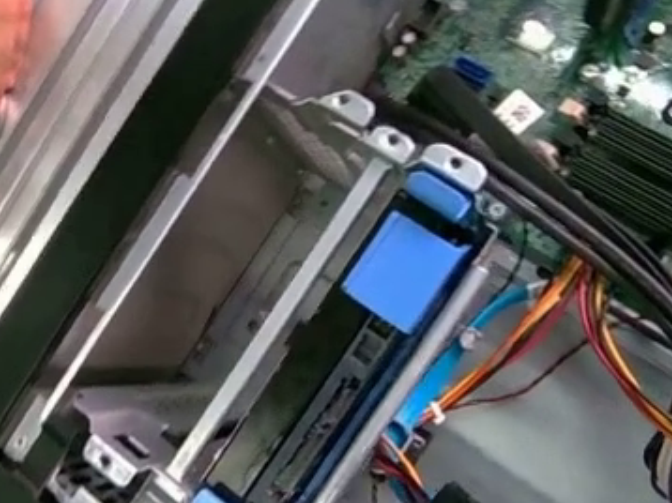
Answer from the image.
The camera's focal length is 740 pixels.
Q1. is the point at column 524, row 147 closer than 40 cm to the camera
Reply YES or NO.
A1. YES

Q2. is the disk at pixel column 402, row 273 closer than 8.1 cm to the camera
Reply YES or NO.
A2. NO

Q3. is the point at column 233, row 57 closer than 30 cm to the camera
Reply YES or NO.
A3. YES

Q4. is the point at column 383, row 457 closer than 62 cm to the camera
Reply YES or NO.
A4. YES

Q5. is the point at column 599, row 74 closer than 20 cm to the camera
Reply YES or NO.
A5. NO

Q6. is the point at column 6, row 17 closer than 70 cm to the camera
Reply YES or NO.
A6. YES

